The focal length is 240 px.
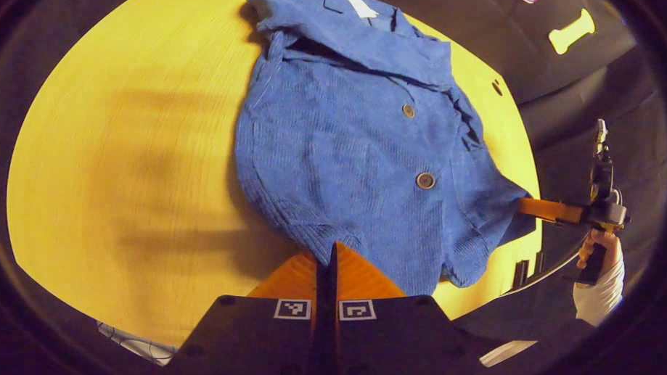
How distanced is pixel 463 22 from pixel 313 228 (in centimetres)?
71.8

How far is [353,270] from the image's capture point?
112mm

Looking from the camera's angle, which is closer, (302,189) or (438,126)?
(302,189)

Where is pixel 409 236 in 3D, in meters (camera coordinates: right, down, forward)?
(0.081, 0.061, 0.235)

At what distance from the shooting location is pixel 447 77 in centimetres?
33.6

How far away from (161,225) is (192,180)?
5.5 cm

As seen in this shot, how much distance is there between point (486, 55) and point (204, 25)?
2.395 feet

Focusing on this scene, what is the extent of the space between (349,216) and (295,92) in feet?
0.524

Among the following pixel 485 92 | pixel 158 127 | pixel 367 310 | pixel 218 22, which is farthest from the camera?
pixel 485 92

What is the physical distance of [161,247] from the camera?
0.155 m

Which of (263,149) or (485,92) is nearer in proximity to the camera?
(263,149)

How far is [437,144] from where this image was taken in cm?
29.2

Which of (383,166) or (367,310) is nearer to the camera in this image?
(367,310)

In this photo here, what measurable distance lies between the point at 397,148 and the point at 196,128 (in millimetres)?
221

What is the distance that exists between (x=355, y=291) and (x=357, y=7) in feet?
1.704

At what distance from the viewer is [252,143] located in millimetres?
197

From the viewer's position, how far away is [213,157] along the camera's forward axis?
190 millimetres

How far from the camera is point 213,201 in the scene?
18.2 cm

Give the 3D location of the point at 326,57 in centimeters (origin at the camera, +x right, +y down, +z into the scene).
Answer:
(-0.8, -18.2, 24.6)

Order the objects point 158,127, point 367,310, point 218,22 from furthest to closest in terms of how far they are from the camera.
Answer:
point 218,22
point 158,127
point 367,310

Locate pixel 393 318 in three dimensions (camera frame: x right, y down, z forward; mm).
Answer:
(21, 54, 69)

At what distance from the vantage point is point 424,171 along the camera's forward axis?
0.266 metres

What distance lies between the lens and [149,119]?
0.562 feet
